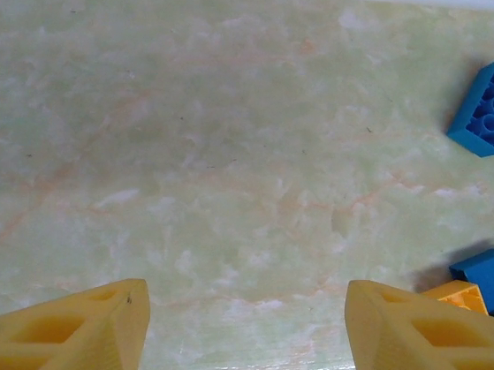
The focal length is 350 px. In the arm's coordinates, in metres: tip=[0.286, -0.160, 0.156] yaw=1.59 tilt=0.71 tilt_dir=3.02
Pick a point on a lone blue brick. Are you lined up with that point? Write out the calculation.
Lone blue brick: pixel (490, 108)
Where the gripper would land if it went straight down: (222, 250)
Gap right in the picture ≈ 0.188 m
Gap up in the picture ≈ 0.101 m
Picture right, in the arm's axes = (cos(yaw), sin(yaw)) = (cos(1.59), sin(1.59)) = (-0.019, 1.000)
Picture up, in the arm's axes = (-sin(yaw), cos(yaw)) = (-1.000, -0.019)
Move = gap right × picture right + gap up × picture up = 0.188 × (-0.019, 1.000) + 0.101 × (-1.000, -0.019) = (-0.105, 0.186) m
New position = tip + move = (0.286, -0.160) + (-0.105, 0.186) = (0.181, 0.026) m
Distance to move = √((-0.105)² + 0.186²) = 0.214 m
Lined up (within 0.02 m)? 0.214 ≥ 0.02, so no
